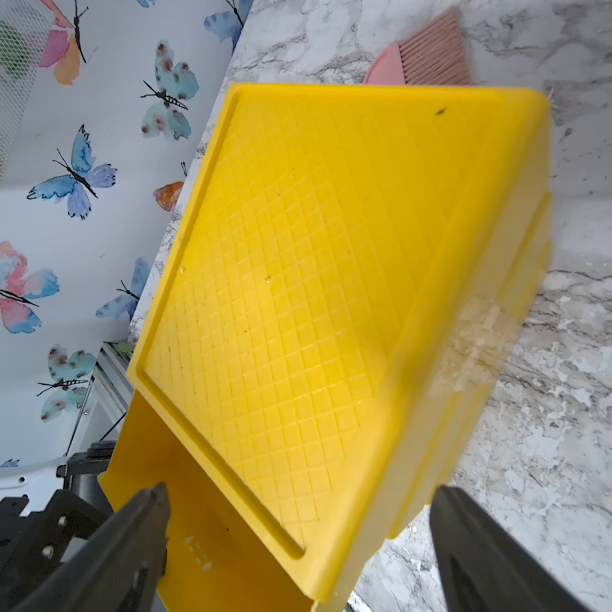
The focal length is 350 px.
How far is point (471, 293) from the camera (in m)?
0.140
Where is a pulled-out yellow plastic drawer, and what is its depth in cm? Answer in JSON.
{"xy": [361, 253], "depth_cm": 15.9}
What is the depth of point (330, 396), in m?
0.158
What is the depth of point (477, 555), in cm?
7.0
